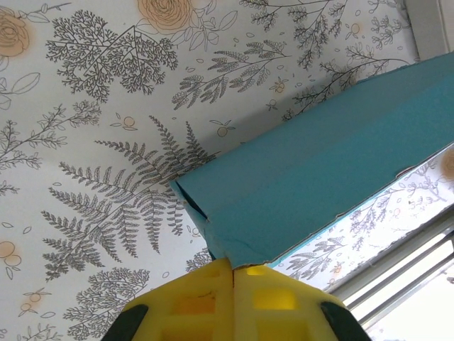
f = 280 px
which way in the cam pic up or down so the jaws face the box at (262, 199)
Up

